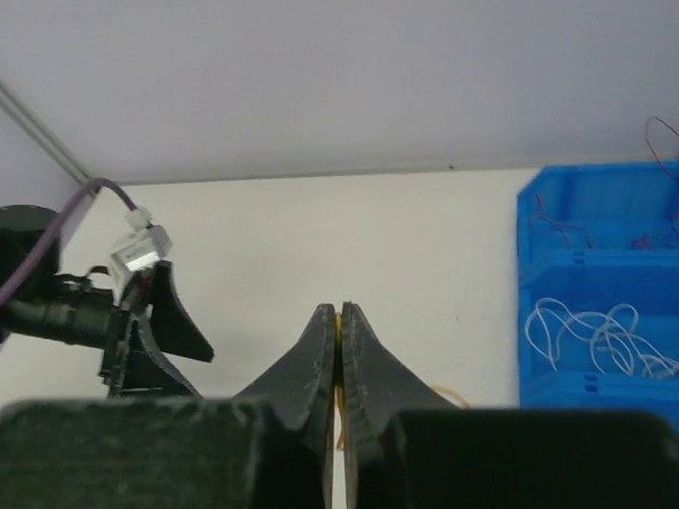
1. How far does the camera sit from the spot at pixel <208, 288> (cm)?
around 83.1 centimetres
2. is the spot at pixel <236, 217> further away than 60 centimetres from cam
yes
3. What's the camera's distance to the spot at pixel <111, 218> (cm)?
around 102.0 centimetres
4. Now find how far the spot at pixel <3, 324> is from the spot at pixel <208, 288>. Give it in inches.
around 16.3 inches
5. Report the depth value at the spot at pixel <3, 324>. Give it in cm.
around 42.3 centimetres
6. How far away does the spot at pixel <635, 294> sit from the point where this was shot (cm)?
around 57.7 centimetres
